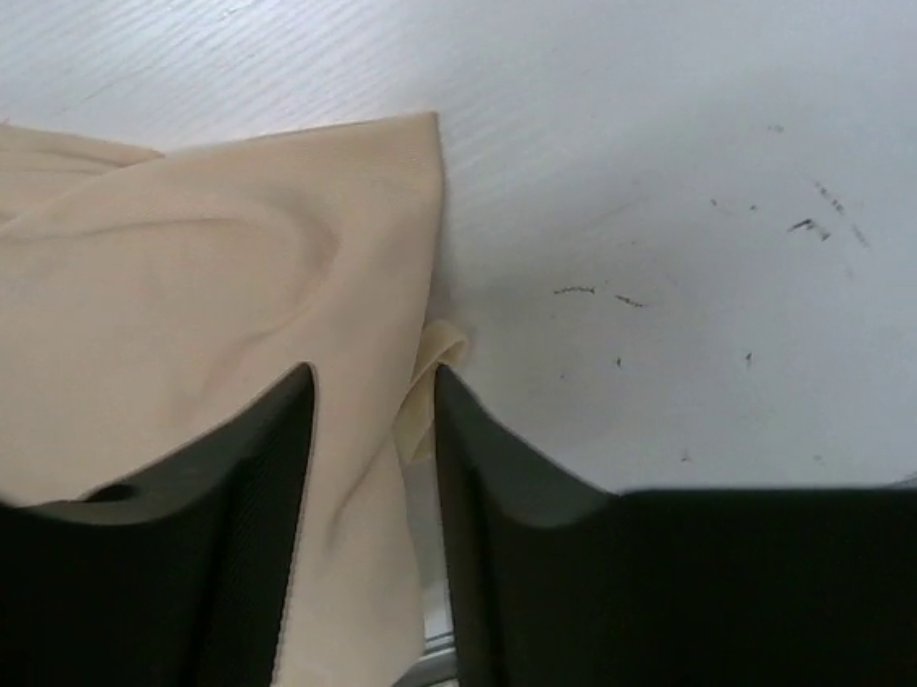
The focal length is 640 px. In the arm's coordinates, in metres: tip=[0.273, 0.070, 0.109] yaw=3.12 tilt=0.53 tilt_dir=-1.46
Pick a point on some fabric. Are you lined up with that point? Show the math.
Fabric: pixel (91, 298)
Going straight down, the gripper lands at: (403, 262)
Error right in the image ≈ -0.125 m
Error up in the image ≈ -0.019 m
Image right, in the arm's axes = (cos(yaw), sin(yaw)) = (cos(3.12), sin(3.12)) = (-1.000, 0.022)
Image up, in the arm's axes = (-sin(yaw), cos(yaw)) = (-0.022, -1.000)
Move = error right × image right + error up × image up = -0.125 × (-1.000, 0.022) + (-0.019) × (-0.022, -1.000) = (0.125, 0.016) m
New position = tip + move = (0.273, 0.070) + (0.125, 0.016) = (0.398, 0.086) m
Length of the move = √(0.125² + 0.016²) = 0.126 m
Lined up (within 0.02 m)? 0.126 ≥ 0.02, so no
